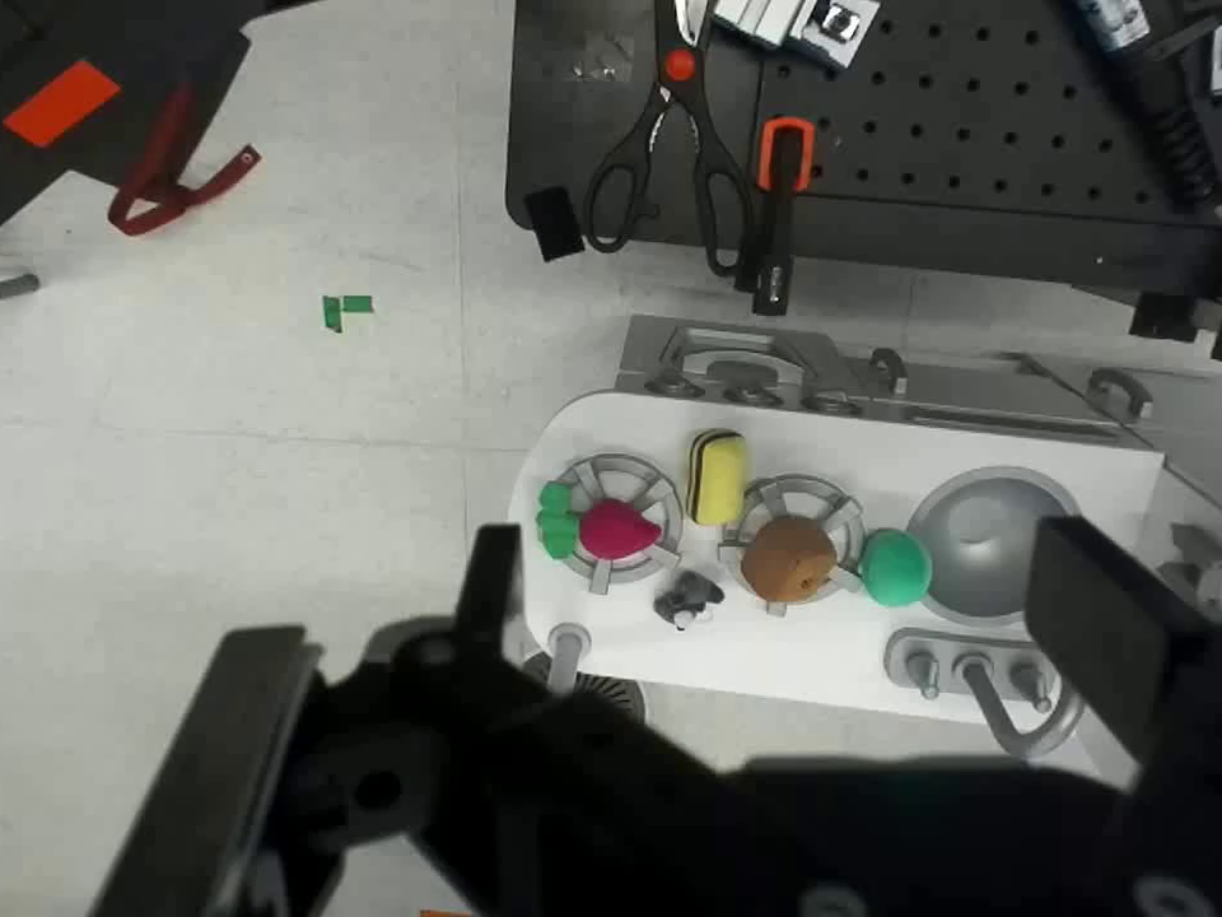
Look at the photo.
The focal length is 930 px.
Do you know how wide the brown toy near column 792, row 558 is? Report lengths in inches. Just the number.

3.3

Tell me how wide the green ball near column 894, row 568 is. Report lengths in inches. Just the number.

2.5

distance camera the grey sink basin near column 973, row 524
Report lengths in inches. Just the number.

35.7

